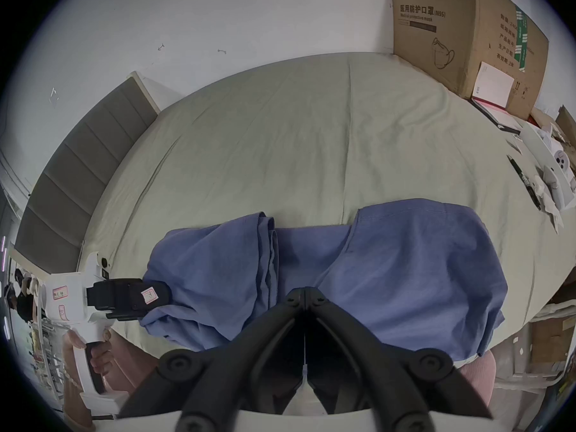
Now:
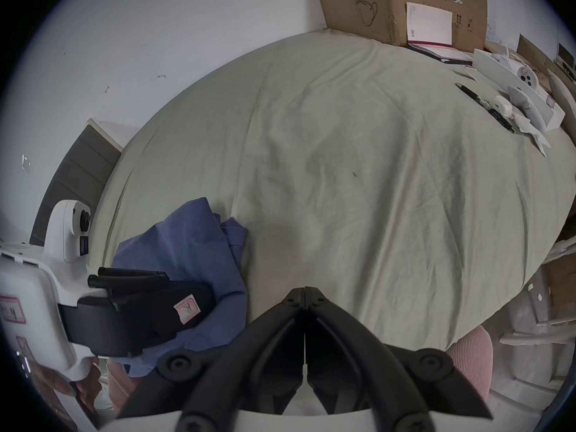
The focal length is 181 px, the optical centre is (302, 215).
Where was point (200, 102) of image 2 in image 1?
[270, 93]
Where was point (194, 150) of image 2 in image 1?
[277, 144]
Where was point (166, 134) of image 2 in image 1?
[228, 113]
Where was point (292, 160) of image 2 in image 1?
[394, 193]
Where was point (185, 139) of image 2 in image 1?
[259, 127]
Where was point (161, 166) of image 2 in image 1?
[226, 146]
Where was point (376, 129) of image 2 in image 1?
[455, 186]
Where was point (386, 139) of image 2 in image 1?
[462, 197]
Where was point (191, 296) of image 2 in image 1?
hidden
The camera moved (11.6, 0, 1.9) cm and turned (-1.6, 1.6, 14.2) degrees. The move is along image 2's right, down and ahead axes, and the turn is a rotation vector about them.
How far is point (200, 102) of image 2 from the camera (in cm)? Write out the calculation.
Same point in image 1: (270, 93)
Lens distortion: too large to triangulate
Depth by eye ≈ 42.9 cm
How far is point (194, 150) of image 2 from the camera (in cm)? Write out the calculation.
Same point in image 1: (277, 144)
Lens distortion: too large to triangulate
Depth by eye ≈ 28.7 cm
